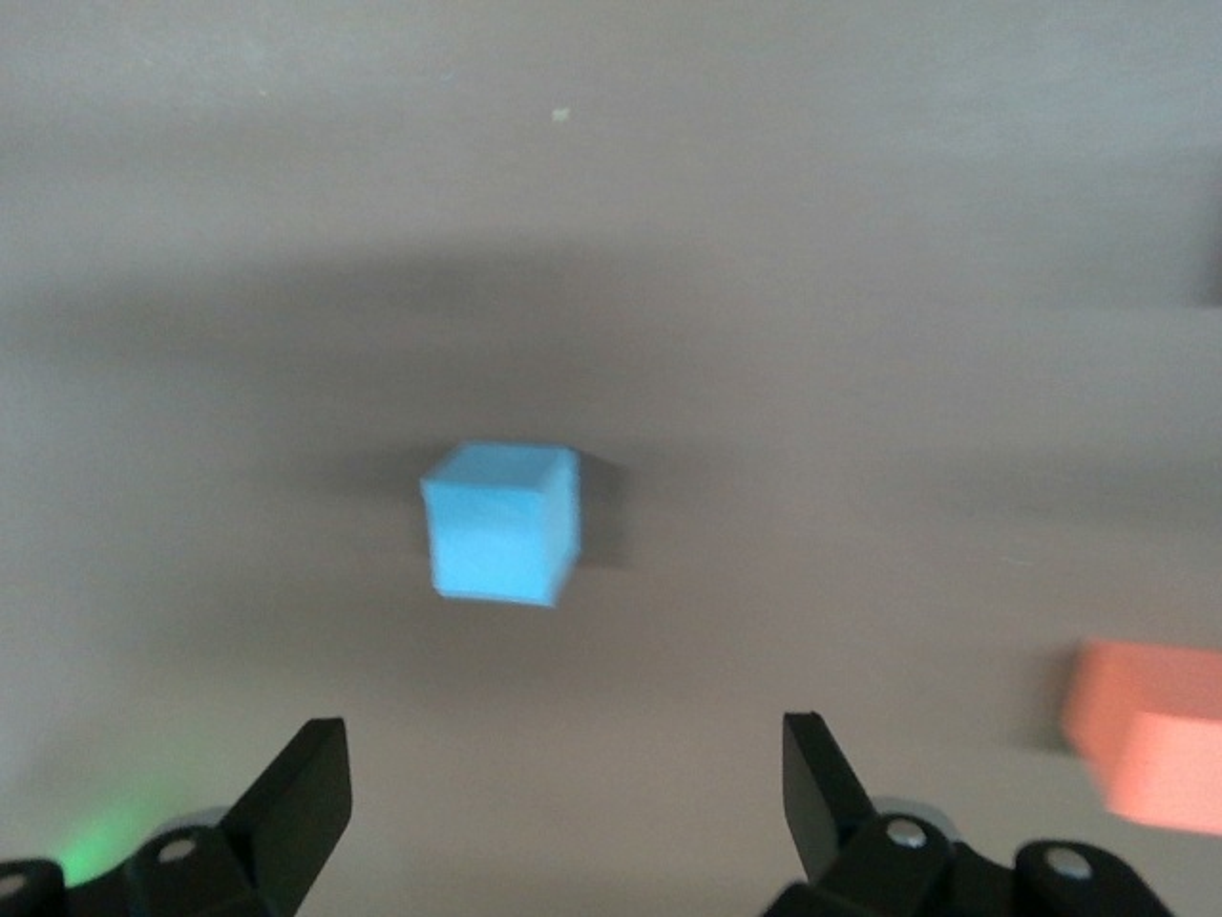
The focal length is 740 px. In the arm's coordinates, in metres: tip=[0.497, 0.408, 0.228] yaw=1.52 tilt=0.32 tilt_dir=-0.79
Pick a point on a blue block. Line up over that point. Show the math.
Blue block: pixel (503, 522)
Where the gripper would land: (686, 430)
Error right in the picture ≈ -0.072 m
Error up in the picture ≈ -0.024 m
Picture right, in the arm's axes = (cos(yaw), sin(yaw)) = (cos(1.52), sin(1.52)) = (0.051, 0.999)
Picture up, in the arm's axes = (-sin(yaw), cos(yaw)) = (-0.999, 0.051)
Move = error right × picture right + error up × picture up = -0.072 × (0.051, 0.999) + (-0.024) × (-0.999, 0.051) = (0.020, -0.073) m
Target = tip + move = (0.497, 0.408) + (0.020, -0.073) = (0.517, 0.335) m
Distance to move = √(0.020² + (-0.073)²) = 0.076 m
Lined up already (within 0.02 m)? 0.076 ≥ 0.02, so no
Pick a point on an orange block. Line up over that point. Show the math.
Orange block: pixel (1152, 738)
Where the gripper would land: (686, 430)
Error right in the picture ≈ 0.218 m
Error up in the picture ≈ -0.121 m
Picture right, in the arm's axes = (cos(yaw), sin(yaw)) = (cos(1.52), sin(1.52)) = (0.051, 0.999)
Picture up, in the arm's axes = (-sin(yaw), cos(yaw)) = (-0.999, 0.051)
Move = error right × picture right + error up × picture up = 0.218 × (0.051, 0.999) + (-0.121) × (-0.999, 0.051) = (0.132, 0.212) m
Target = tip + move = (0.497, 0.408) + (0.132, 0.212) = (0.629, 0.620) m
Distance to move = √(0.132² + 0.212²) = 0.250 m
Lined up already (within 0.02 m)? 0.250 ≥ 0.02, so no
